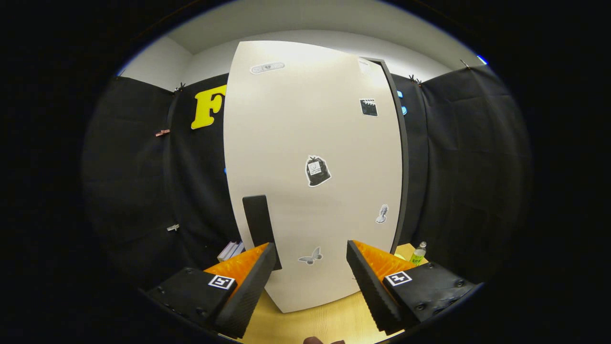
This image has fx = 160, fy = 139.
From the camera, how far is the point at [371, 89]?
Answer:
~29.3 cm
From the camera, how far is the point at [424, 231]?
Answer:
~92.2 cm
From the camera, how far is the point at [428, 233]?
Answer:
~87.7 cm
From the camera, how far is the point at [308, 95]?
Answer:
~27.8 cm
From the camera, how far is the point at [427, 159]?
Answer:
~92.3 cm
